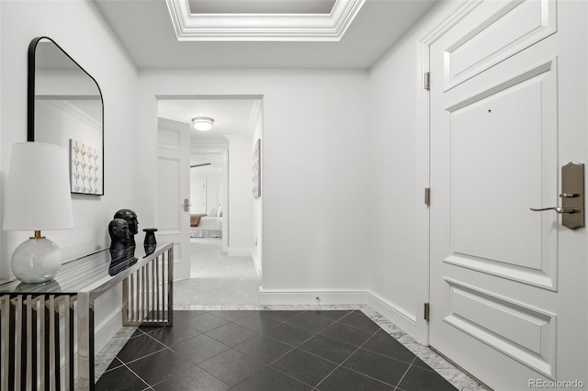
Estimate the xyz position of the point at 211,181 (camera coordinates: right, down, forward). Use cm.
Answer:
(-329, -57, 1205)

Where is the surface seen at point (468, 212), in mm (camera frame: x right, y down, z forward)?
(1026, 100, 1775)

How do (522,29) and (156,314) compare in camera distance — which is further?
(156,314)

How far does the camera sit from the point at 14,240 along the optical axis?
1.31 metres

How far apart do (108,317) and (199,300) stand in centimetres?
98

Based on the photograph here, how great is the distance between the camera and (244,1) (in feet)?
7.70

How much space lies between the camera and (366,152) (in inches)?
119

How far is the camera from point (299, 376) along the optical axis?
1729mm

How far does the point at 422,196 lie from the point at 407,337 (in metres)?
1.05

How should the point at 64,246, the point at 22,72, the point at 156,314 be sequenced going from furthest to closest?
the point at 156,314 → the point at 64,246 → the point at 22,72

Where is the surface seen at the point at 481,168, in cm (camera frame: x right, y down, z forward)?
(105, -15, 168)

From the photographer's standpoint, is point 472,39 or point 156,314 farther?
point 156,314

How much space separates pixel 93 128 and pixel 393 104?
7.40 ft

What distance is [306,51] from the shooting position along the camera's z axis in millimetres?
2682

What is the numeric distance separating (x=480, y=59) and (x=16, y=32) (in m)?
2.28

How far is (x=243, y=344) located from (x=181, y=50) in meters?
2.44

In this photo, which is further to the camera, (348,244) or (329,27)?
(348,244)

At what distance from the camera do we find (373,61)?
2869 mm

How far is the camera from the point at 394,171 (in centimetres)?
255

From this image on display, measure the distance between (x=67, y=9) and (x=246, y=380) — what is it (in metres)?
2.31

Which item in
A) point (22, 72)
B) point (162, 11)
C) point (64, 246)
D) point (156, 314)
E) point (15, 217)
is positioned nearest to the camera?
point (15, 217)

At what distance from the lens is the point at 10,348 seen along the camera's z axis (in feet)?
3.59

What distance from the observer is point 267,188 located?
297 centimetres
